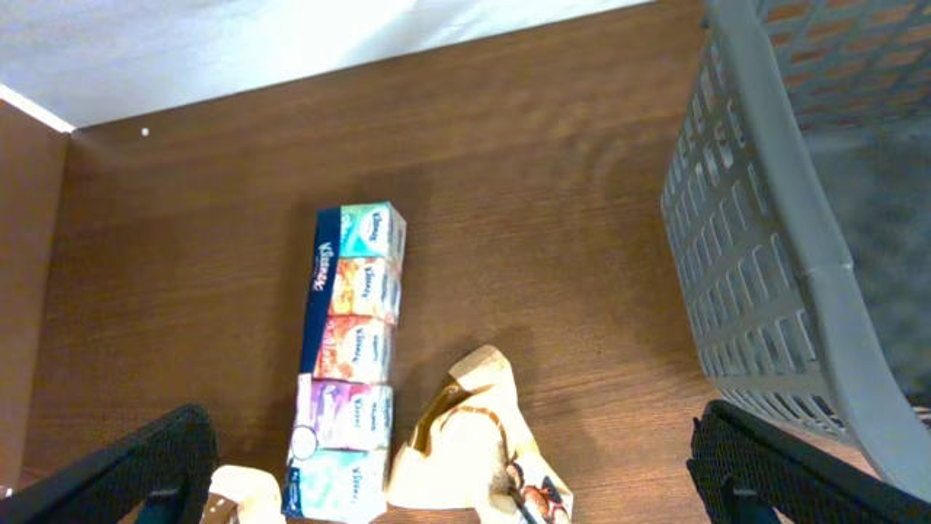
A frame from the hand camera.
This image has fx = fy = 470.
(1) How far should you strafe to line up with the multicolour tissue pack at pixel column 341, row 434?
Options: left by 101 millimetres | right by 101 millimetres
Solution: left by 101 millimetres
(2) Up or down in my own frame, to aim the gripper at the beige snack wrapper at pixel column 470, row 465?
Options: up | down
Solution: down
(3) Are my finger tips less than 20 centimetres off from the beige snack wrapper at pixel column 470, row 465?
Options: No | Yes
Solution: No
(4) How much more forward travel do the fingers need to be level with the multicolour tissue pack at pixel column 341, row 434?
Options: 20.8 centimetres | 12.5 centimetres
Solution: 20.8 centimetres
